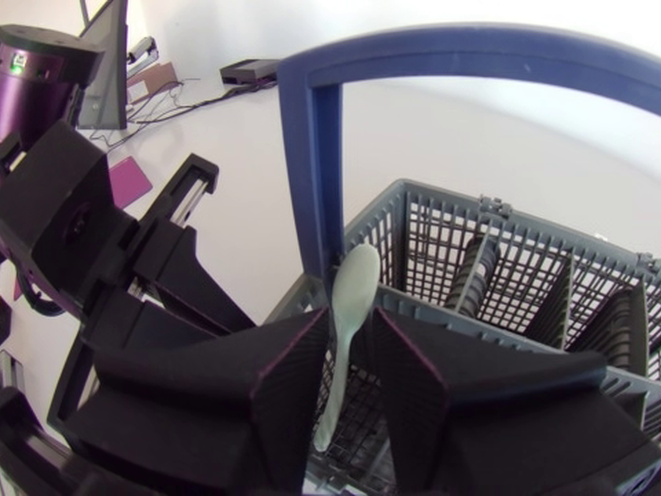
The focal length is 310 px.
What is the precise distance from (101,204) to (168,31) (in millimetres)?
1969

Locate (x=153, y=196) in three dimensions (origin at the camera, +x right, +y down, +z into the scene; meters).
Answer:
(-0.289, -0.079, 0.447)

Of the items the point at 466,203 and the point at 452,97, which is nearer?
the point at 466,203

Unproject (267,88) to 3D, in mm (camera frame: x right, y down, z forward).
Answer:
(-180, -435, 774)

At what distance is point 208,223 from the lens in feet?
1.210

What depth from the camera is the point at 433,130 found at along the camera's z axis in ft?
1.544

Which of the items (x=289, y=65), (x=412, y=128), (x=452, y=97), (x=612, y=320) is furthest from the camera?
(x=452, y=97)

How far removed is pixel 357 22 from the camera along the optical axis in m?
0.615

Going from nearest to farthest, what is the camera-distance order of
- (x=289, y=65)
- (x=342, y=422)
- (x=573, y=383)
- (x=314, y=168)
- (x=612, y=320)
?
(x=573, y=383) < (x=289, y=65) < (x=314, y=168) < (x=612, y=320) < (x=342, y=422)

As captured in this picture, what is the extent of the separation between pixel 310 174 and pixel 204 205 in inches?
13.76

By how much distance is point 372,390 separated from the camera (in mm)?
201

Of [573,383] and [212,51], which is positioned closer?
[573,383]

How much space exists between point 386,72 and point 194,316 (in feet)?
0.405

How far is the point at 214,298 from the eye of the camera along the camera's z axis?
131mm

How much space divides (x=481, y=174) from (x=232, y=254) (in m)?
0.321

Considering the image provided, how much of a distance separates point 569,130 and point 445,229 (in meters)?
0.478

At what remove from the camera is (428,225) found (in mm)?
175

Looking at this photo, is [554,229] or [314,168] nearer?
[314,168]

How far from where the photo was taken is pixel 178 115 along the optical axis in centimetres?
75.8

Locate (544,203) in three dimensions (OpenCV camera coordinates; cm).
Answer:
(25.8, -5.2, 31.3)

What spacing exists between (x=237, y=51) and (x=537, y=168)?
116.3 cm

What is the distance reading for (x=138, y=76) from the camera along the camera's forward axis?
151.9 cm

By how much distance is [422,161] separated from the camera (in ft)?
1.323
